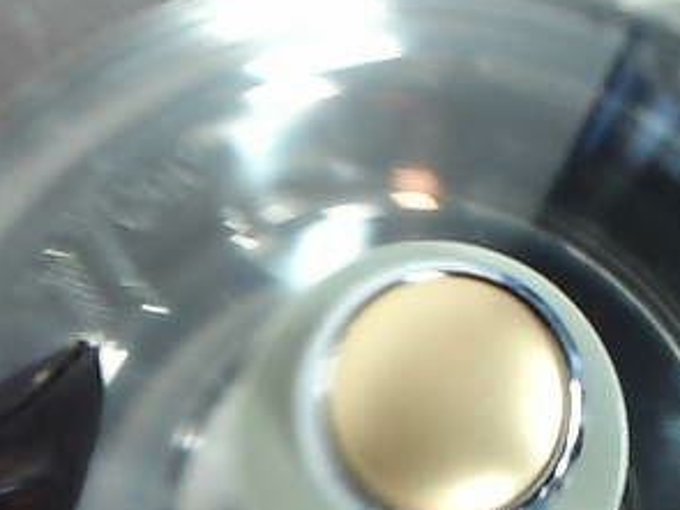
* **nearest pick (the point at x=1, y=12, the point at x=243, y=42):** point at x=243, y=42
* **the point at x=476, y=351 camera distance (centimeters):** 17.2
* **the point at x=1, y=12 to the point at x=208, y=123 dist (centimeters):** 20.0
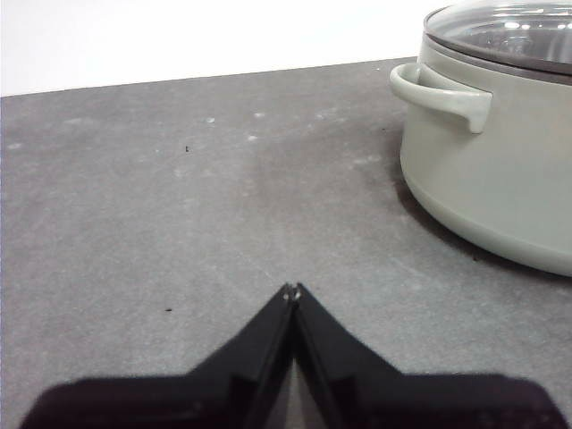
* **nearest pick (the point at x=14, y=125, the point at x=307, y=212):** point at x=307, y=212
* **the point at x=281, y=391 camera distance (centimeters):** 10.6
* **the point at x=14, y=125 to the point at x=400, y=344 dist (centimeters):** 56.6
